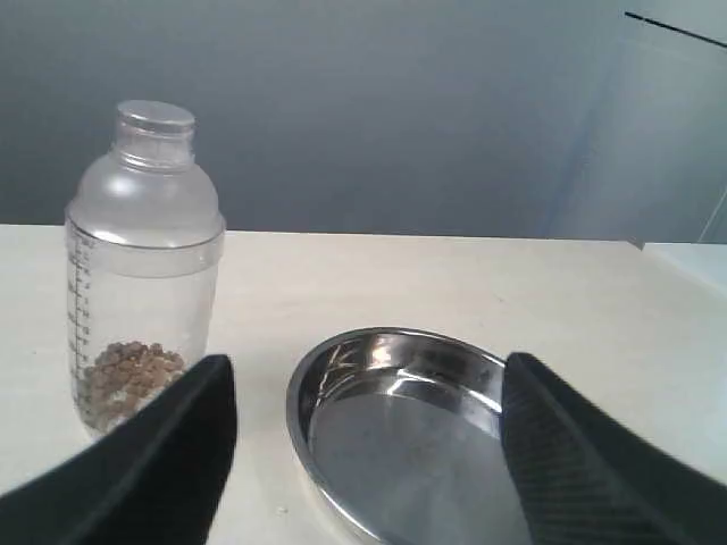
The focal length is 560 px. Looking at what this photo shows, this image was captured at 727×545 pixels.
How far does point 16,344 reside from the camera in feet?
1.444

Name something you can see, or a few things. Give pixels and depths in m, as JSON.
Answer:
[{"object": "bottle", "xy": [143, 274], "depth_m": 0.309}, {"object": "dish", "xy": [409, 432], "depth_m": 0.449}]

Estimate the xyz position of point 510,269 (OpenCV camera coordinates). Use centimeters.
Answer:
(21.4, 3.2, 80.3)

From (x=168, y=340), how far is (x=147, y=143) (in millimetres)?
119

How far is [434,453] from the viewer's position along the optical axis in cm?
43.4

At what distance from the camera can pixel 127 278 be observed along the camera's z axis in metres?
0.309

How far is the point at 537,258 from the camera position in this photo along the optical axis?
34.21 inches

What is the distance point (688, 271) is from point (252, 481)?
0.870 m

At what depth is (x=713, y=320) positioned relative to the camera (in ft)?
2.629

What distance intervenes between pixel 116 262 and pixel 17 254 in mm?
323

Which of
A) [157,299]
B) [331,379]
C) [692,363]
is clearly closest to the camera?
[157,299]

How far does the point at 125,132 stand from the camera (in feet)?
0.983

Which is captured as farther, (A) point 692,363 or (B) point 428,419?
(A) point 692,363

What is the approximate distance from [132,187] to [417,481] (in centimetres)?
27.8

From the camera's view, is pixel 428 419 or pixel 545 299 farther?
pixel 545 299

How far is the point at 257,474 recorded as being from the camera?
38.1 cm

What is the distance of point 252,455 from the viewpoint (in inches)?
15.52

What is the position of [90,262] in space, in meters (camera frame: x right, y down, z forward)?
(-0.147, 0.008, 0.306)
